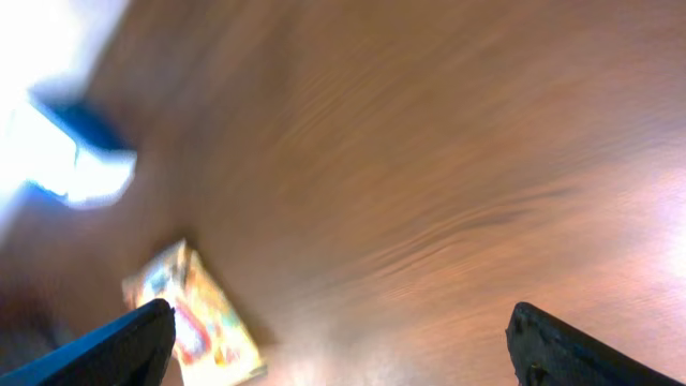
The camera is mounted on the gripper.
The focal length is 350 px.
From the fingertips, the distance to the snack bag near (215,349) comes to forty-three centimetres.
